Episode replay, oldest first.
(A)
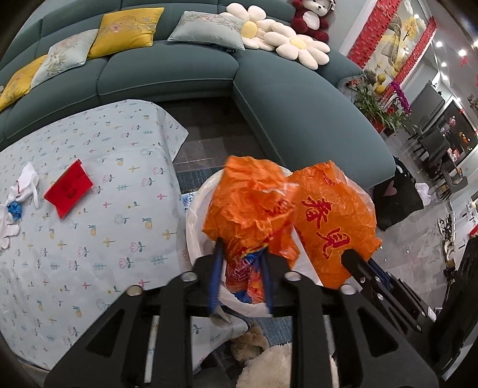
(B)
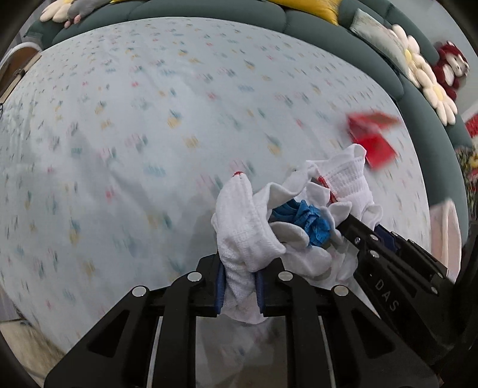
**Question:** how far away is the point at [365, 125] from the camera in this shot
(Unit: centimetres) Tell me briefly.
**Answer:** Depth: 16.6 cm.

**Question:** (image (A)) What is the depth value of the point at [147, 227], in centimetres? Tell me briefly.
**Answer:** 24.2 cm.

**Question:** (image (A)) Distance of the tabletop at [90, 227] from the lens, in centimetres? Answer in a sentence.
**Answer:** It's about 21.2 cm away.

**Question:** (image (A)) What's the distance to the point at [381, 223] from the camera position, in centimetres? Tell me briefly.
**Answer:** Maybe 98.5 cm.

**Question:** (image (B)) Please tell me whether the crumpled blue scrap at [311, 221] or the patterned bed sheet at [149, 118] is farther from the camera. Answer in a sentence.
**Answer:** The patterned bed sheet sits farther back.

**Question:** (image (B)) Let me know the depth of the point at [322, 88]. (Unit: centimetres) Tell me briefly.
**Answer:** Around 21.6 cm.

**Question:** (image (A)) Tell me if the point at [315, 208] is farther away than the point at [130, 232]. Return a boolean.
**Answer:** false

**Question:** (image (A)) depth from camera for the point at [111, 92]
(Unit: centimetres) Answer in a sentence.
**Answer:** The point at [111, 92] sits about 57.4 cm away.

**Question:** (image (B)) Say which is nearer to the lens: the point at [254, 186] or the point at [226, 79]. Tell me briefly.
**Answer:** The point at [254, 186], by the look of it.

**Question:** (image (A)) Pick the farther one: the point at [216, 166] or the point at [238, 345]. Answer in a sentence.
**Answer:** The point at [216, 166] is the more distant one.

